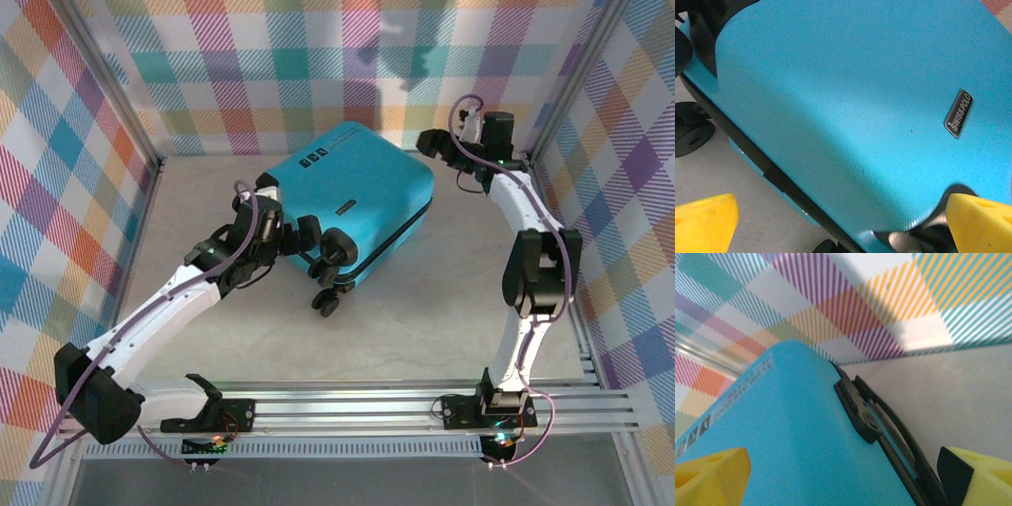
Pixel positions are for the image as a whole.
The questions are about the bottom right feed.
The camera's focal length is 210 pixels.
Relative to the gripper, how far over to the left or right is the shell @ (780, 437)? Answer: 2.0 inches to the left
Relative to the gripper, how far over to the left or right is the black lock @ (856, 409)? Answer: 0.5 inches to the right
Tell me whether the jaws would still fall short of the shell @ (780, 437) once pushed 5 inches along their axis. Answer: no
